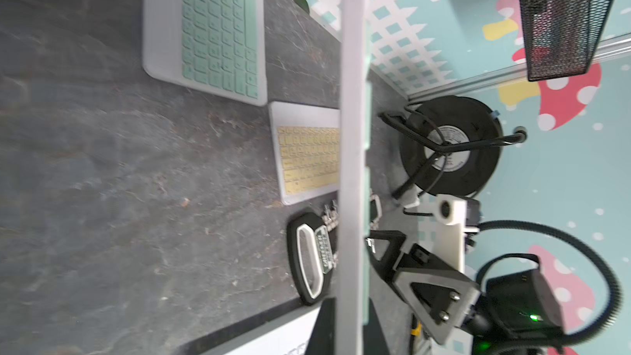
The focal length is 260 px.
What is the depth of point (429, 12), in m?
0.560
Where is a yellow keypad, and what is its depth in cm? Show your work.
Position in the image: (310, 146)
Endpoints: (308, 127), (308, 190)
Span in the image = 190 - 127 = 63 px
Physical span ≈ 10.3 cm
Depth = focal length × physical span / span in the image = 260 × 10.3 / 63 = 42.5 cm
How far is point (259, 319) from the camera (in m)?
0.347
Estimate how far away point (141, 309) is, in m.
0.246
